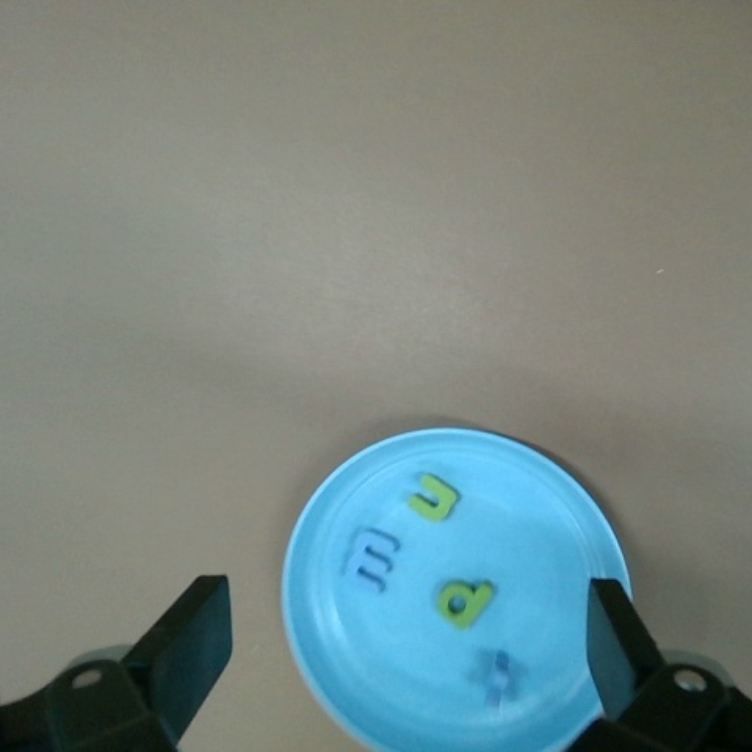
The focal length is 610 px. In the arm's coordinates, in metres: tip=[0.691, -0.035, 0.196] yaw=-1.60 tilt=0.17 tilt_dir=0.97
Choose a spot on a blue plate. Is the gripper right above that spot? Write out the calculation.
Blue plate: at (444, 556)
Going straight down, the gripper lands at: (478, 489)
Error right in the picture ≈ -0.022 m
Error up in the picture ≈ -0.041 m
Picture right, in the arm's axes = (cos(yaw), sin(yaw)) = (cos(-1.60), sin(-1.60)) = (-0.029, -1.000)
Picture up, in the arm's axes = (-sin(yaw), cos(yaw)) = (1.000, -0.029)
Move = error right * picture right + error up * picture up = -0.022 * (-0.029, -1.000) + (-0.041) * (1.000, -0.029) = (-0.040, 0.023) m
New position = tip + move = (0.691, -0.035) + (-0.040, 0.023) = (0.651, -0.012) m
Length of the move = sqrt((-0.040)^2 + 0.023^2) = 0.046 m
Lined up (within 0.02 m)? 0.046 >= 0.02, so no
